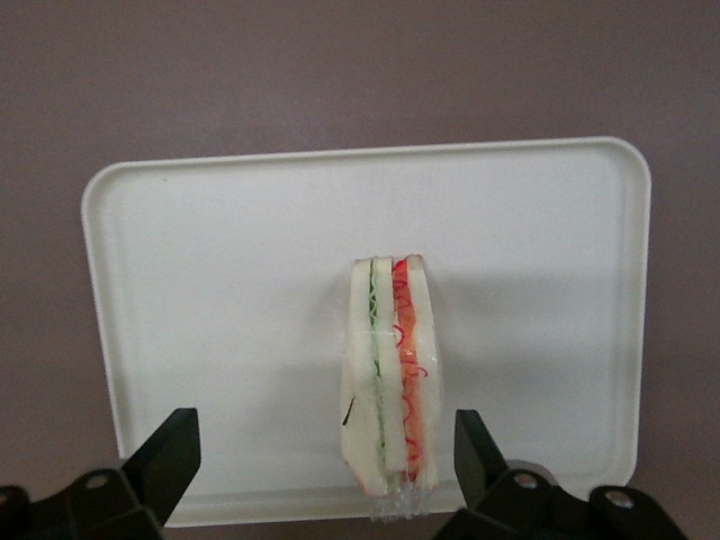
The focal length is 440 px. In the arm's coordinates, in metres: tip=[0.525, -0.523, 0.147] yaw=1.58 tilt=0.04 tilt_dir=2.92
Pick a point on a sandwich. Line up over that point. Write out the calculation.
Sandwich: pixel (392, 383)
Spot straight below the gripper: (343, 322)
Error right in the image ≈ 0.029 m
Error up in the image ≈ -0.018 m
Image right, in the arm's axes = (cos(yaw), sin(yaw)) = (cos(1.58), sin(1.58)) = (-0.009, 1.000)
Image up, in the arm's axes = (-sin(yaw), cos(yaw)) = (-1.000, -0.009)
Move = error right · image right + error up · image up = 0.029 · (-0.009, 1.000) + (-0.018) · (-1.000, -0.009) = (0.018, 0.029) m
New position = tip + move = (0.525, -0.523) + (0.018, 0.029) = (0.543, -0.494) m
Distance to move = √(0.018² + 0.029²) = 0.034 m
Lined up to begin with (within 0.02 m)? 0.034 ≥ 0.02, so no
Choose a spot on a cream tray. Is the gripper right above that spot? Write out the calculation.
Cream tray: pixel (225, 281)
Spot straight below the gripper: (343, 322)
Error right in the image ≈ -0.082 m
Error up in the image ≈ 0.031 m
Image right, in the arm's axes = (cos(yaw), sin(yaw)) = (cos(1.58), sin(1.58)) = (-0.009, 1.000)
Image up, in the arm's axes = (-sin(yaw), cos(yaw)) = (-1.000, -0.009)
Move = error right · image right + error up · image up = -0.082 · (-0.009, 1.000) + 0.031 · (-1.000, -0.009) = (-0.030, -0.082) m
New position = tip + move = (0.525, -0.523) + (-0.030, -0.082) = (0.495, -0.605) m
Distance to move = √((-0.030)² + (-0.082)²) = 0.087 m
Lined up (within 0.02 m)? 0.087 ≥ 0.02, so no
